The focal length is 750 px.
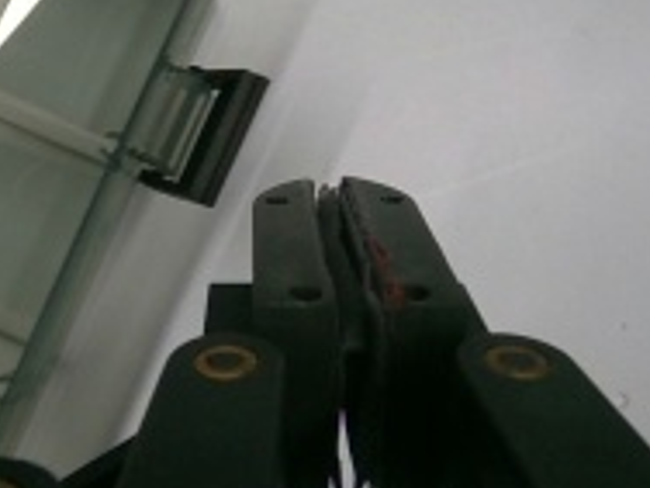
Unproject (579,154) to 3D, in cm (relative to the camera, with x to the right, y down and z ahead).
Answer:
(6.2, -2.3, 19.2)

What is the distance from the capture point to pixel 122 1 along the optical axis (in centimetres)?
17.6

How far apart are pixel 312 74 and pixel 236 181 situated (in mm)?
32

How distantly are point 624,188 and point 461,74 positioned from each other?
0.161ft

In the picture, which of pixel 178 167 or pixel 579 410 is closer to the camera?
pixel 579 410

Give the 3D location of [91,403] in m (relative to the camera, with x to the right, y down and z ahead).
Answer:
(-0.055, 0.037, 0.173)

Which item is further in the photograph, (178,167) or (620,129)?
(620,129)

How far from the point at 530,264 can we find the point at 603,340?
1.00 inches

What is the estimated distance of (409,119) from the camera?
186mm

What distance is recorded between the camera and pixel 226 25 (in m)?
0.180

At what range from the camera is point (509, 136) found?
189mm

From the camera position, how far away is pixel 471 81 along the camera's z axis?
0.618 ft

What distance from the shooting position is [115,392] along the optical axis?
17.4 cm

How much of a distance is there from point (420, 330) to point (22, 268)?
12.5 centimetres

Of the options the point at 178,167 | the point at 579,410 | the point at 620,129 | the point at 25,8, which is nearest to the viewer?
the point at 579,410

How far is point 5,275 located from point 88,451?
46mm

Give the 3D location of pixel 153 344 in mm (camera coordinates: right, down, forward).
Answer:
(-41, 24, 176)

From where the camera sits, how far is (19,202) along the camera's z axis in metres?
0.171

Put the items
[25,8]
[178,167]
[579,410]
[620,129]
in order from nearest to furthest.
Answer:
1. [579,410]
2. [178,167]
3. [25,8]
4. [620,129]

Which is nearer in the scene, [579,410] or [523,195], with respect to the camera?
[579,410]

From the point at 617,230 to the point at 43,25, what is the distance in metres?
0.149

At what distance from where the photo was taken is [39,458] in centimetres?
17.1

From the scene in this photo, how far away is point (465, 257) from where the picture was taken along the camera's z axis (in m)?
0.187
